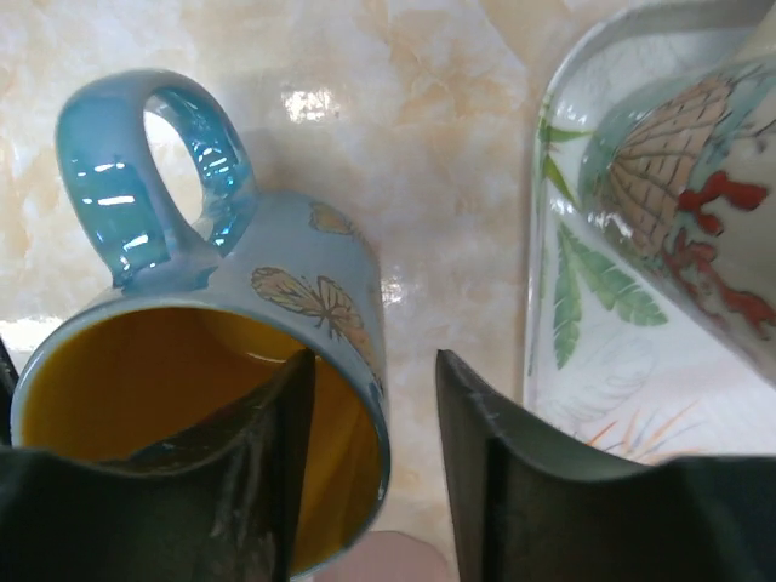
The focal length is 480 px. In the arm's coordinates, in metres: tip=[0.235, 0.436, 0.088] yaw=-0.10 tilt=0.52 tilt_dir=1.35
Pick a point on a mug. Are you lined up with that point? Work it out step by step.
Mug: pixel (214, 297)
Spot straight below the gripper: (367, 285)
Offset right in the image ≈ -0.033 m
Offset up in the image ≈ 0.039 m (measured parallel to the ground, though from here the point appears below the landing spot)
Image right, in the arm's axes = (cos(yaw), sin(yaw)) = (cos(-0.10), sin(-0.10)) = (0.995, -0.100)
Image up, in the arm's axes = (-sin(yaw), cos(yaw)) = (0.100, 0.995)
Move = offset right · image right + offset up · image up = -0.033 · (0.995, -0.100) + 0.039 · (0.100, 0.995) = (-0.029, 0.042) m
Target = tip + move = (0.235, 0.436) + (-0.029, 0.042) = (0.206, 0.478) m
Length of the move = √((-0.029)² + 0.042²) = 0.051 m
Lined up (within 0.02 m)? 0.051 ≥ 0.02, so no
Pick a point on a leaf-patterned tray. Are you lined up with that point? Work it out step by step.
Leaf-patterned tray: pixel (623, 372)
Spot straight below the gripper: (367, 285)
Offset right in the image ≈ 0.125 m
Offset up in the image ≈ -0.045 m
Image right, in the arm's axes = (cos(yaw), sin(yaw)) = (cos(-0.10), sin(-0.10)) = (0.995, -0.100)
Image up, in the arm's axes = (-sin(yaw), cos(yaw)) = (0.100, 0.995)
Move = offset right · image right + offset up · image up = 0.125 · (0.995, -0.100) + (-0.045) · (0.100, 0.995) = (0.120, -0.057) m
Target = tip + move = (0.235, 0.436) + (0.120, -0.057) = (0.355, 0.379) m
Length of the move = √(0.120² + (-0.057)²) = 0.133 m
Lined up (within 0.02 m)? 0.133 ≥ 0.02, so no
